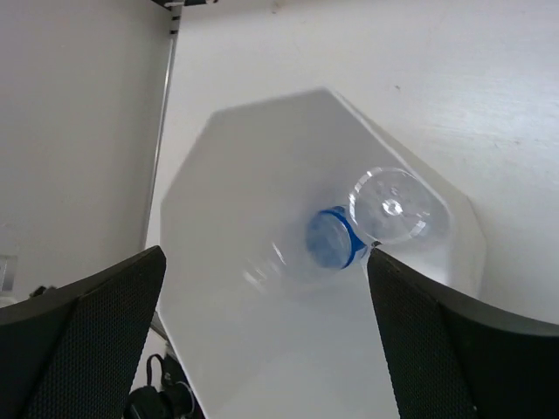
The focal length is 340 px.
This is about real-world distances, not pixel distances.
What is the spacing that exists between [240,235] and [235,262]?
0.084 ft

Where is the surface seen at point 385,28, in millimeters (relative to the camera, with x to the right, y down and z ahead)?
(137, -242, 439)

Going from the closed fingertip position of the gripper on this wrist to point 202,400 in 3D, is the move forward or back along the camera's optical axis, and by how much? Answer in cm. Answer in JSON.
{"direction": "forward", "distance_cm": 9.0}

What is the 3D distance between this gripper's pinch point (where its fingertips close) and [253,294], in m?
0.184

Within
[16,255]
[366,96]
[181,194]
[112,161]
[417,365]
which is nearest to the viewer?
[417,365]

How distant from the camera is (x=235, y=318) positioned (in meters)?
0.298

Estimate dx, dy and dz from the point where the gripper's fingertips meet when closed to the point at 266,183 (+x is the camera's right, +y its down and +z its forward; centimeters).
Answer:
(-0.4, -4.2, 13.3)

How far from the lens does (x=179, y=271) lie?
0.275m

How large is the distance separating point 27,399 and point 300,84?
1.704 feet

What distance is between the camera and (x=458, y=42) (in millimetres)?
386

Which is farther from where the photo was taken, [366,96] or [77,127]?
[77,127]

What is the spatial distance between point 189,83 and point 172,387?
0.610 m

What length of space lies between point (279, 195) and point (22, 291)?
0.688m

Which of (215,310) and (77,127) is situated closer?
(215,310)

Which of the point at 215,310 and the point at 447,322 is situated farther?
the point at 215,310

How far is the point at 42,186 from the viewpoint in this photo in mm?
677

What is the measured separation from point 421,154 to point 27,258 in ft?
2.499

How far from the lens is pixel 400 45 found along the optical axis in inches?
16.83

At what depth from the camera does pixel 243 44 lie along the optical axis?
59.6 centimetres

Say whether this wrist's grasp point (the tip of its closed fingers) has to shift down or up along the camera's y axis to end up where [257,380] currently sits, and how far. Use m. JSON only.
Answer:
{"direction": "down", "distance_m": 0.114}

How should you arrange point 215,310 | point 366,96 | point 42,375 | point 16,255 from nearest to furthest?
point 42,375 < point 215,310 < point 366,96 < point 16,255

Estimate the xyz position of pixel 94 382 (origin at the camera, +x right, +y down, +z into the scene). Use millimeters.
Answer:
(-52, 47, 95)

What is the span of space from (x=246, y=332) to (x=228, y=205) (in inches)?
4.38

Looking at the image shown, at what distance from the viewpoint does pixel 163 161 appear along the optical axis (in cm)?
75.9

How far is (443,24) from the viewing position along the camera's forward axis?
396 millimetres

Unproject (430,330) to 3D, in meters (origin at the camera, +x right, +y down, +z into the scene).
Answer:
(0.038, 0.029, 0.087)

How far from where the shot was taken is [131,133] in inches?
30.94
